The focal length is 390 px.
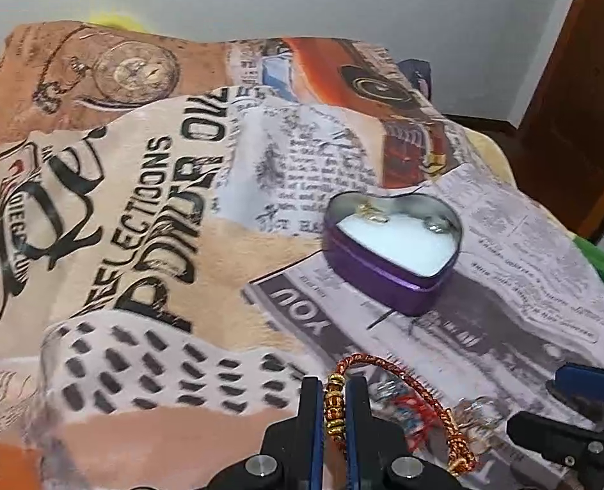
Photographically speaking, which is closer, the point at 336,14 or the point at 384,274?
the point at 384,274

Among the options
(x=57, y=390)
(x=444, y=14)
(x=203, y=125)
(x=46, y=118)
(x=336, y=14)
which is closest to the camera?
(x=57, y=390)

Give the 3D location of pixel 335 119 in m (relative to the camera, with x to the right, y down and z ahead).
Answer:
(0.033, -0.131, 0.392)

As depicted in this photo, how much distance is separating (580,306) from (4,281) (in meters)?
0.44

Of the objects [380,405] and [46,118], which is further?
[46,118]

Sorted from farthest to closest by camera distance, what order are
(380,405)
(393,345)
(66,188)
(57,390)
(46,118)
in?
1. (46,118)
2. (66,188)
3. (393,345)
4. (380,405)
5. (57,390)

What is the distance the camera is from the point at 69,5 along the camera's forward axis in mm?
945

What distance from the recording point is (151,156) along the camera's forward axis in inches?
12.38

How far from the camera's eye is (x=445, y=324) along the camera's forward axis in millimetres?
234

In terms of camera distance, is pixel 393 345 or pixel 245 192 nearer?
pixel 393 345

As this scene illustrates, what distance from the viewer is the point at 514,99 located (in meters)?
1.94

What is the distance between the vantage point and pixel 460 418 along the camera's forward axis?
0.18 metres

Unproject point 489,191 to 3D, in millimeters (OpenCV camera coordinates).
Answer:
(191, -60, 372)

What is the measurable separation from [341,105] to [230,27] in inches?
35.52

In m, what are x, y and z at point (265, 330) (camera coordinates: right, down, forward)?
(-0.021, 0.047, 0.215)

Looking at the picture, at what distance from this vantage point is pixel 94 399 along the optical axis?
0.14 meters

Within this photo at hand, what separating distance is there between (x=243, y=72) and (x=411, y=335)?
1.964 feet

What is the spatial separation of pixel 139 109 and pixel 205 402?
28.9 centimetres

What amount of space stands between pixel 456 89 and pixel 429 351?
6.289ft

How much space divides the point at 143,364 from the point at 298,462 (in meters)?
0.11

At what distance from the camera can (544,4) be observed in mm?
1474

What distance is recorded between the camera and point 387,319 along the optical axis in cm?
24.0

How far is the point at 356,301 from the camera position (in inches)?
9.81
